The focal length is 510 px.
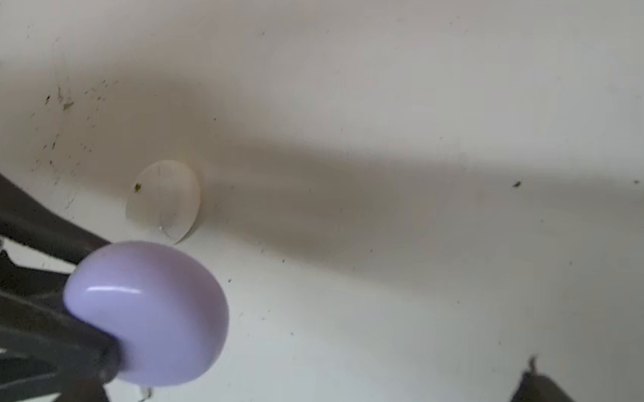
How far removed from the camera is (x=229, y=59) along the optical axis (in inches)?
12.93

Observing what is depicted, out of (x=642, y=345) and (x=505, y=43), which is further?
(x=505, y=43)

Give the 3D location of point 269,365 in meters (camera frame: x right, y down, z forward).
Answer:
(-0.025, 0.072, 0.259)

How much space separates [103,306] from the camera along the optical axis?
14.3cm

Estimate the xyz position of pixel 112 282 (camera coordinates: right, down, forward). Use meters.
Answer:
(-0.057, 0.020, 0.141)

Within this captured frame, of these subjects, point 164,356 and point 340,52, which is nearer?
point 164,356

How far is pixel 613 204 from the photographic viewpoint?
207 mm

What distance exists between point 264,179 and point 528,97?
5.62 inches

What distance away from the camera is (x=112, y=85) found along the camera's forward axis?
0.38 m

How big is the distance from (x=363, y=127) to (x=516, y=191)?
0.270 feet

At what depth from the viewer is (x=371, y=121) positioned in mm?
267

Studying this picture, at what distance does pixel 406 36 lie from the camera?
0.887ft

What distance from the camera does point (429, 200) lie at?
0.24 metres

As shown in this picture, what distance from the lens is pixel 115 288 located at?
0.14 meters

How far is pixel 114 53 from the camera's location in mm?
392

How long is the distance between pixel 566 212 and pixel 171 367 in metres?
0.16

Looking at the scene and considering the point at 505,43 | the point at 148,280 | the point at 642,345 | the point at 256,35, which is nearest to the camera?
the point at 148,280

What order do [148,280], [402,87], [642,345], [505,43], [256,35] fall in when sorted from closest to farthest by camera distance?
[148,280] < [642,345] < [505,43] < [402,87] < [256,35]

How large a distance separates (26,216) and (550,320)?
190mm

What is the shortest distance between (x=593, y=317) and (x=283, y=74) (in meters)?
0.20

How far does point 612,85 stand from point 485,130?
2.15 inches

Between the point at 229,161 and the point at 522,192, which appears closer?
the point at 522,192

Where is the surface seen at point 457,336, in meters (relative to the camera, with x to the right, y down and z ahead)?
(0.056, 0.050, 0.223)
